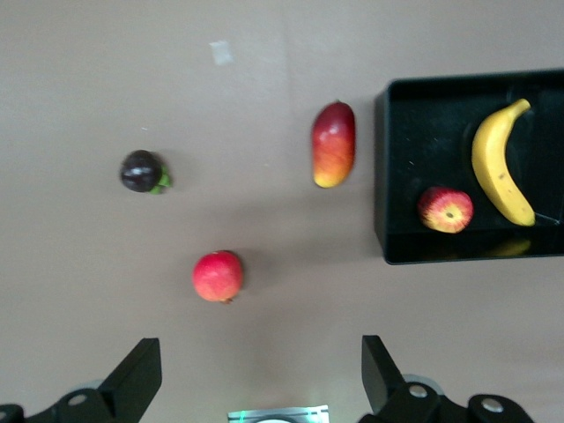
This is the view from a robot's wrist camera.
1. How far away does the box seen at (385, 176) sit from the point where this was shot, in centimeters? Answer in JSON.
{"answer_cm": 43.8}
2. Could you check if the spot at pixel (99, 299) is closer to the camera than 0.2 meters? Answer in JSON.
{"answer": false}
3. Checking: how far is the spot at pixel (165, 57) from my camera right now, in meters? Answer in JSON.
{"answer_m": 0.494}
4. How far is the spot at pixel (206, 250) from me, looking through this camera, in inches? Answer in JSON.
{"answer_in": 22.7}
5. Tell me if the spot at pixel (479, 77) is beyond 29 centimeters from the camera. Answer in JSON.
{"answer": true}
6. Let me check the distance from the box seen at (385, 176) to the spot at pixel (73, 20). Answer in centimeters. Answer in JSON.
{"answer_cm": 48.9}
